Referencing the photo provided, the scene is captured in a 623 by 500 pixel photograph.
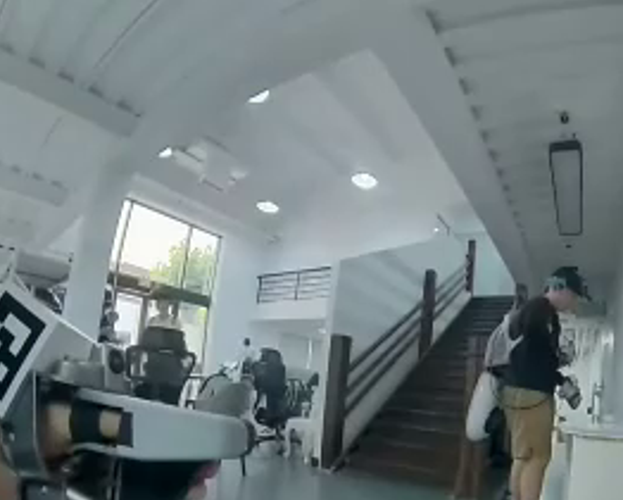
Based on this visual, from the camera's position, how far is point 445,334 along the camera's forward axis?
4890mm

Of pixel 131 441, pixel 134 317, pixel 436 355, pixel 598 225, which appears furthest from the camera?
pixel 134 317

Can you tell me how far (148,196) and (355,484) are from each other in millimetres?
6237

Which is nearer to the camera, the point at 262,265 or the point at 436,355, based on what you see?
the point at 436,355

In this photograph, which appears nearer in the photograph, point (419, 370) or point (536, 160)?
point (536, 160)

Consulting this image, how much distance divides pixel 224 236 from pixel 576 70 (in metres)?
6.918

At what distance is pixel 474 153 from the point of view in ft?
7.735

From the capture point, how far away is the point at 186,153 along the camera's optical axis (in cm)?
600.2

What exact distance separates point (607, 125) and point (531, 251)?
2070mm

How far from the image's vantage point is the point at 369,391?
3.558m

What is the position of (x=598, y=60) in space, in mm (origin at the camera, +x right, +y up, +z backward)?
(1380, 1139, -1520)

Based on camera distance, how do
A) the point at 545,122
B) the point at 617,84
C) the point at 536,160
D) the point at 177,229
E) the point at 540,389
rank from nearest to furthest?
the point at 540,389
the point at 617,84
the point at 545,122
the point at 536,160
the point at 177,229

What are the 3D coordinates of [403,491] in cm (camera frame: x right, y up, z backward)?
(60.3, -180.6, -223.7)

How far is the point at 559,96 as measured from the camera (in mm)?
1824

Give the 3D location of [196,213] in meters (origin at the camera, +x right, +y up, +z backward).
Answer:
(-2.268, 0.762, -7.584)

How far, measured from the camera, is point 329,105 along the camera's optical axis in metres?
4.484

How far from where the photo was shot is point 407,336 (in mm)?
4355

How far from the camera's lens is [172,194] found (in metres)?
7.244

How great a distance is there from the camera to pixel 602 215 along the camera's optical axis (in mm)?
2615

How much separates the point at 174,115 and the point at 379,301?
8.840ft

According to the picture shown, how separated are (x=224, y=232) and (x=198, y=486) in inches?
306.72

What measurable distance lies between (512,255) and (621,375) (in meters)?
1.720

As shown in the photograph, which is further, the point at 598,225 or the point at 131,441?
the point at 598,225
